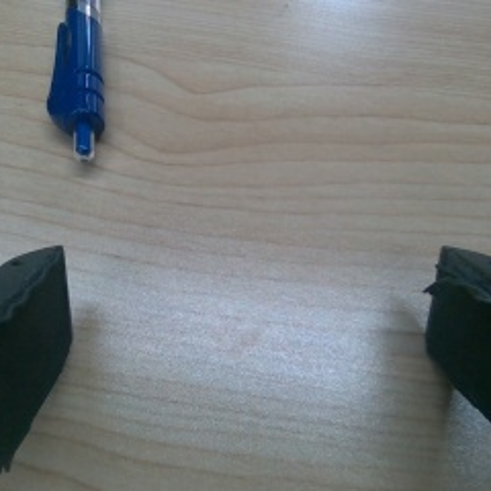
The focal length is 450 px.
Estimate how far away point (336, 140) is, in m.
0.131
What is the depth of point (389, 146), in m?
0.130
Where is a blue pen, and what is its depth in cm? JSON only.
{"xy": [76, 101], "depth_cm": 12.5}
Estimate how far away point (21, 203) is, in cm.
12.1
